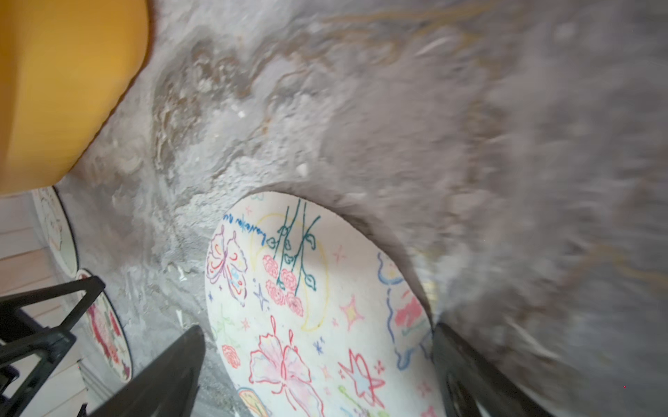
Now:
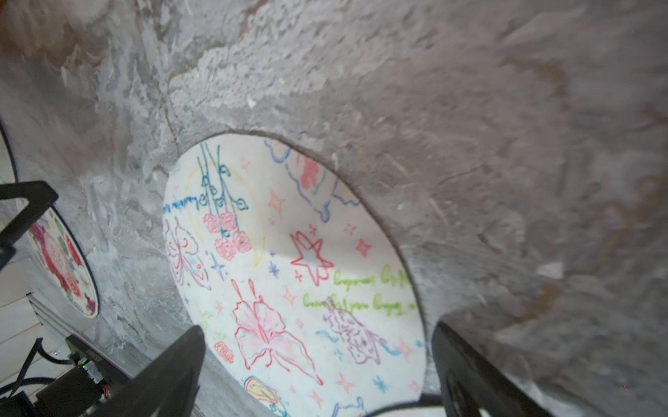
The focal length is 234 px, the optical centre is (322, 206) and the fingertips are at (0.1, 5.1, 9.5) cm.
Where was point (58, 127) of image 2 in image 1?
[109, 232]
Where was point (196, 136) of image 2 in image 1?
[193, 244]
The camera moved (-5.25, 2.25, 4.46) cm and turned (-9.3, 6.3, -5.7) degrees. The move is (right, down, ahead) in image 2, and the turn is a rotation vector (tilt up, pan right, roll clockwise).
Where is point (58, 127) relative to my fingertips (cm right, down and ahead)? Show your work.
Same point in image 1: (109, 232)
Lens distortion: small, but non-square pixels can throw off triangulation
Depth by eye ≈ 19.1 cm
Right of the camera ≈ -21.6 cm
Down from the camera ≈ -6.0 cm
From the fingertips = (right, down, depth) - fingertips = (-21.6, -6.0, 19.1) - (0.1, 5.1, 9.5) = (-21.7, -11.1, 9.6) cm
If I closed now, would that point be between the fingertips? no
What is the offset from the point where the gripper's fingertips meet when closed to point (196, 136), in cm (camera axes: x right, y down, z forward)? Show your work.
Same point in image 1: (193, 244)
Lens distortion: small, but non-square pixels can throw off triangulation
Depth by eye ≈ 12.3 cm
Right of the camera ≈ -6.6 cm
Down from the camera ≈ -3.4 cm
From the fingertips = (right, down, depth) - fingertips = (-6.6, -3.4, 12.3) - (0.1, 5.1, 9.5) = (-6.7, -8.5, 2.8) cm
If I closed now, would that point be between the fingertips? no
